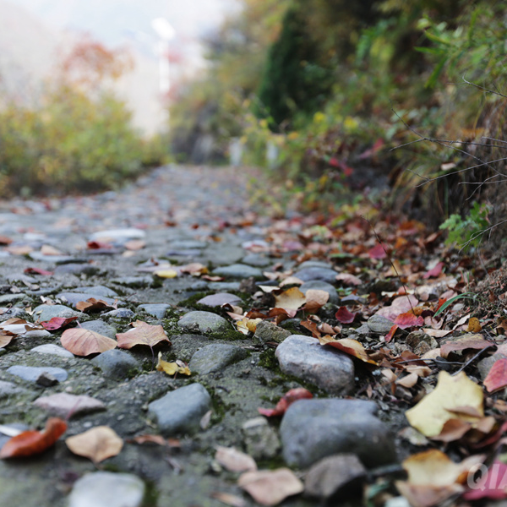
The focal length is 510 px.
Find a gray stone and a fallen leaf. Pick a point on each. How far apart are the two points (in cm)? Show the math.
Gray stone: at (335, 432), depth ~ 46.9 cm
Fallen leaf: at (446, 403), depth ~ 52.4 cm
Gap across the image ~ 12.2 cm
Depth gap = 52.4 - 46.9 = 5.5 cm
Total distance = sqrt(gap across the image**2 + depth gap**2) = sqrt(12.2**2 + 5.5**2) = 13.4 cm
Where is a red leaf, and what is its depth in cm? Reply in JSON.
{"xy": [34, 440], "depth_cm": 45.3}
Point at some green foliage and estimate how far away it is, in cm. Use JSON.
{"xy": [466, 226], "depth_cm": 94.8}
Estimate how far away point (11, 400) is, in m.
0.532
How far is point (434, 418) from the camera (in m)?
0.514
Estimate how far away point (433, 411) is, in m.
0.521
